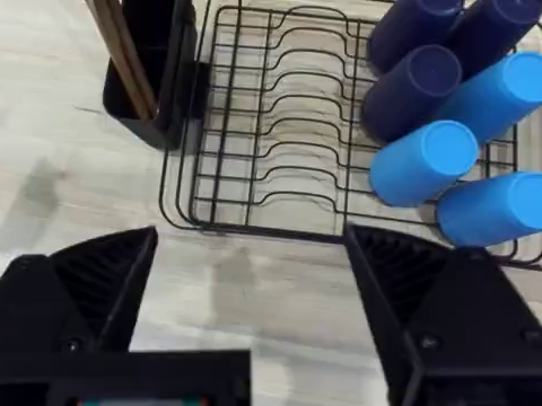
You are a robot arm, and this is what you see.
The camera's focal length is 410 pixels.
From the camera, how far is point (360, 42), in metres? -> 0.527 metres
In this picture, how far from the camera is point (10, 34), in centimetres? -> 49.4 centimetres
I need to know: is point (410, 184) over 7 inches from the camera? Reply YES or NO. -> YES
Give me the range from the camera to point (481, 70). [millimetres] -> 461 millimetres
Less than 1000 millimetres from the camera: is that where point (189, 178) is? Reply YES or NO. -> YES
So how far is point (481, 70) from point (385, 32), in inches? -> 4.4 inches
